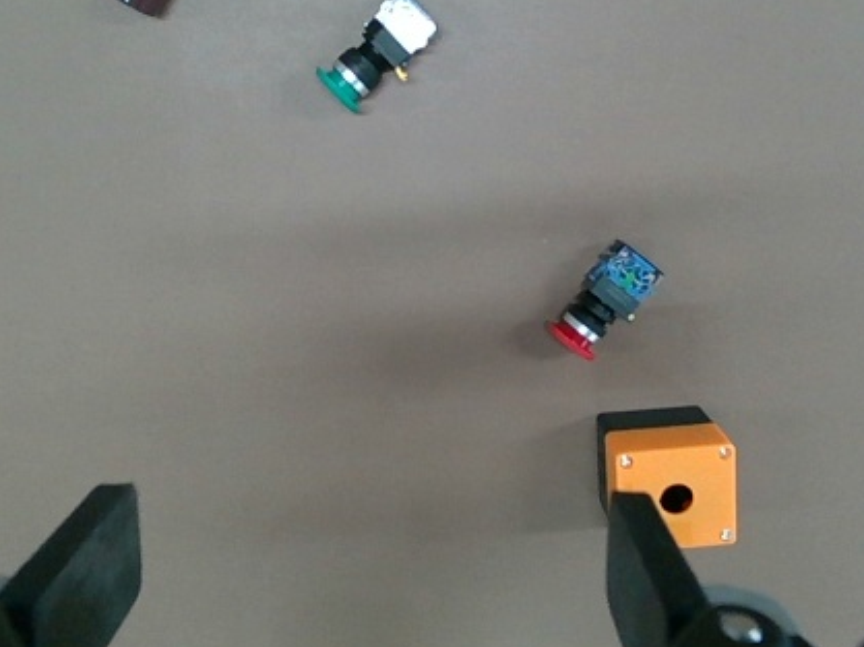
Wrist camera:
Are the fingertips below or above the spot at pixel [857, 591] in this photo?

above

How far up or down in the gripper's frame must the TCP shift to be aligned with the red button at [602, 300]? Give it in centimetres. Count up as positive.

-3.8

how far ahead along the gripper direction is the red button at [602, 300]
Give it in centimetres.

36.2

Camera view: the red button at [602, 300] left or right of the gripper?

right

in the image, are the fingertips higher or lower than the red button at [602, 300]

lower

